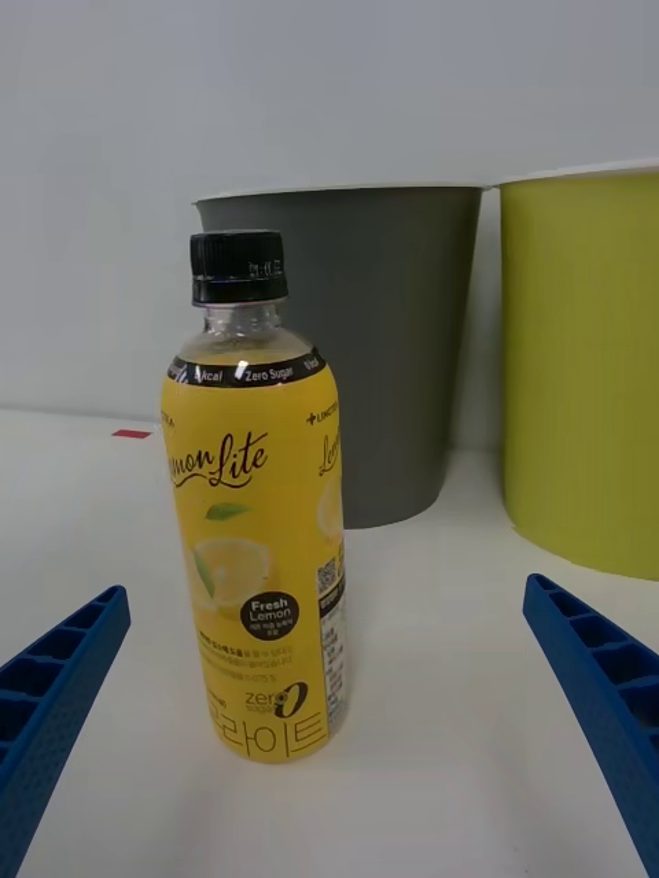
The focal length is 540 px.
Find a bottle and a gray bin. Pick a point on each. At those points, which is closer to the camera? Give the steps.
Bottle: at (253, 441), depth ≈ 16.5 cm
Gray bin: at (387, 294), depth ≈ 32.0 cm
Compare the depths: 16.5 < 32.0
Answer: bottle
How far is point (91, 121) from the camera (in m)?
0.52
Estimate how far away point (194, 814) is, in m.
0.20
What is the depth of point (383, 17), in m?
0.42
